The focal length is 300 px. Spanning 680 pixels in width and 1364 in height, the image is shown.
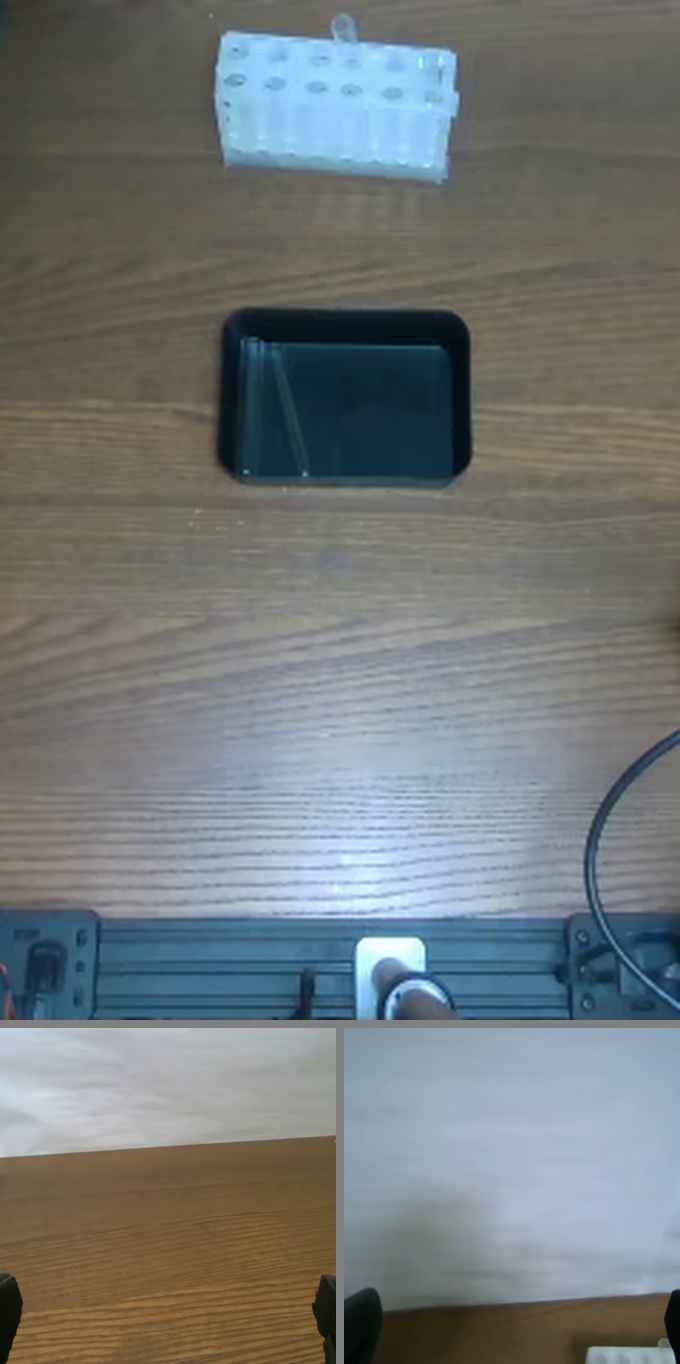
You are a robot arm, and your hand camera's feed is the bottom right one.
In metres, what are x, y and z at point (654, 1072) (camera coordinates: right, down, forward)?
(0.145, -0.126, 0.301)

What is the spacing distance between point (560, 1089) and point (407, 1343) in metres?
0.491

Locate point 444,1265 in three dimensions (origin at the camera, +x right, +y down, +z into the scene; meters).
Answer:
(-0.109, 0.112, 0.492)

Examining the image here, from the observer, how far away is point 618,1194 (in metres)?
0.401

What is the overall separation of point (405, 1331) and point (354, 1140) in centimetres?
36.9

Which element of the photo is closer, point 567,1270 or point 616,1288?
point 567,1270

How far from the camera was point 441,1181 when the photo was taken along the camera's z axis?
385 mm

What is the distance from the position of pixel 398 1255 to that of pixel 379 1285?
0.095m

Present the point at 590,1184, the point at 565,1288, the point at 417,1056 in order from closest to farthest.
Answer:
the point at 417,1056, the point at 590,1184, the point at 565,1288

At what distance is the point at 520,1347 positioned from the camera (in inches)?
20.13

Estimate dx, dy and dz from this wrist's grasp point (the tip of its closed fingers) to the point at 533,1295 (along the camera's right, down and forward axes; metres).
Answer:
(0.035, 0.146, 0.453)

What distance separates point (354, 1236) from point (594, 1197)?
349 millimetres

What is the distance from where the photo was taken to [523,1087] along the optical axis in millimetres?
311

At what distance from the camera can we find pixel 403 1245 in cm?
46.1

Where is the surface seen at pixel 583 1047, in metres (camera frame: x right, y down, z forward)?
(0.069, -0.143, 0.287)

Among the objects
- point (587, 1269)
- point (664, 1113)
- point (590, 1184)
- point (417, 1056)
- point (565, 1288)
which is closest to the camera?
point (417, 1056)

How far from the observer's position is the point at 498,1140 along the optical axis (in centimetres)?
34.9

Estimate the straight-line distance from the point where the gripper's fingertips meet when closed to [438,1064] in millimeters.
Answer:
269

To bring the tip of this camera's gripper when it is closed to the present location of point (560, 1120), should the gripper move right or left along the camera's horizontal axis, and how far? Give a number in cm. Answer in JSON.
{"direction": "right", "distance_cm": 5.0}

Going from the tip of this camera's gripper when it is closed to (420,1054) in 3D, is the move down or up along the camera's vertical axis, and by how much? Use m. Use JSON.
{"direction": "up", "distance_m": 0.171}

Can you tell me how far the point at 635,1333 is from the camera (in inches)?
20.12

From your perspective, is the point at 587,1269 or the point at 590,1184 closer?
the point at 590,1184

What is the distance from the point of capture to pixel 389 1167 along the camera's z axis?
37.1cm

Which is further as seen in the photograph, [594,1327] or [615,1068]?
[594,1327]

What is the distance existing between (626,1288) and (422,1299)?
0.371 m

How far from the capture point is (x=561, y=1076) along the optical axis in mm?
304

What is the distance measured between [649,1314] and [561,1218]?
0.908 feet
